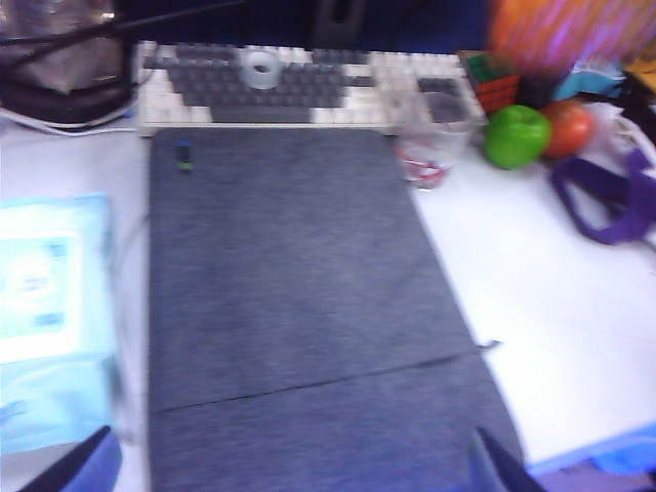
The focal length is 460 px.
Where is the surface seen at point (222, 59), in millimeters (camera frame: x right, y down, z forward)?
(-139, -229, 571)

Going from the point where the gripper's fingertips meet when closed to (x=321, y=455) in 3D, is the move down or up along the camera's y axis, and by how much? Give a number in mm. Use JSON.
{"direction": "down", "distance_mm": 110}

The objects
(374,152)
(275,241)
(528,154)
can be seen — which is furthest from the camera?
(528,154)

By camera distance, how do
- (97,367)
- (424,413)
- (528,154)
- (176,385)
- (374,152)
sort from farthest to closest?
1. (528,154)
2. (374,152)
3. (424,413)
4. (176,385)
5. (97,367)

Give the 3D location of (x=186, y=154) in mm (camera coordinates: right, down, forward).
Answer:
(-158, -98, 489)

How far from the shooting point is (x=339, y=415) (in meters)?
0.354

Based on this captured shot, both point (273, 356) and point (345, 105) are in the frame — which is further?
point (345, 105)

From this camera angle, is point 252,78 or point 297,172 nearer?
point 297,172

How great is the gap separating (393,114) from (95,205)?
36.2 centimetres

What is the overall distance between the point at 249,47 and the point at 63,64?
0.708ft

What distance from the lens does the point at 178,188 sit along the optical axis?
1.519ft

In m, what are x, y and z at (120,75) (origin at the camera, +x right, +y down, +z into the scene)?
(-0.245, -0.195, 0.531)

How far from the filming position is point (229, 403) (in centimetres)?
34.1

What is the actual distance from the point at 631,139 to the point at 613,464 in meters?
0.405

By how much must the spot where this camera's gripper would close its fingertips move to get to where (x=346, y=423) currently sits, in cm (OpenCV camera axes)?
(1.7, 9.5, 25.6)

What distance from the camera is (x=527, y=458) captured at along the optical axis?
1.194 feet

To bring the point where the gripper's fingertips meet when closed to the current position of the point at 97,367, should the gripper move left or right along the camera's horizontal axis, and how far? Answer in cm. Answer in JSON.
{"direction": "left", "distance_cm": 15.1}

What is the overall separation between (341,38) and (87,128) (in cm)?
34.6

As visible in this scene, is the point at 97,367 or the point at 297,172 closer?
the point at 97,367

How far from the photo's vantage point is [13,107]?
0.491 m

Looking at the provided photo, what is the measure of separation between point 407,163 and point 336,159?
0.087 meters

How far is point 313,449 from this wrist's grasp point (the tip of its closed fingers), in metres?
0.260

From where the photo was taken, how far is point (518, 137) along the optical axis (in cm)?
59.3

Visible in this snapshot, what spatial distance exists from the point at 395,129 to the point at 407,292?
0.784 ft

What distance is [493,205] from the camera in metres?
0.583

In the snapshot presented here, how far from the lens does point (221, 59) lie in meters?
0.570

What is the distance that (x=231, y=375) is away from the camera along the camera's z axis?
0.355 metres
